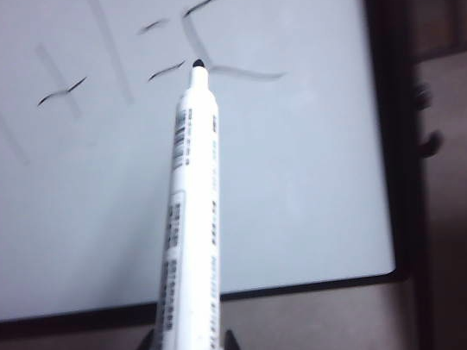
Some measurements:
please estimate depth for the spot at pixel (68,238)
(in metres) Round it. 0.50 m.
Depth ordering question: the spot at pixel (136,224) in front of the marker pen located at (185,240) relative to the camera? Nope.
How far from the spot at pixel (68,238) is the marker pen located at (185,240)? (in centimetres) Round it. 45 cm.
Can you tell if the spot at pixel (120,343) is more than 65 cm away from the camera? Yep.
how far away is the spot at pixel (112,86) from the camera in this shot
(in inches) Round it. 16 in.
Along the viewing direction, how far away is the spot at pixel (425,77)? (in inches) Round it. 105 in.
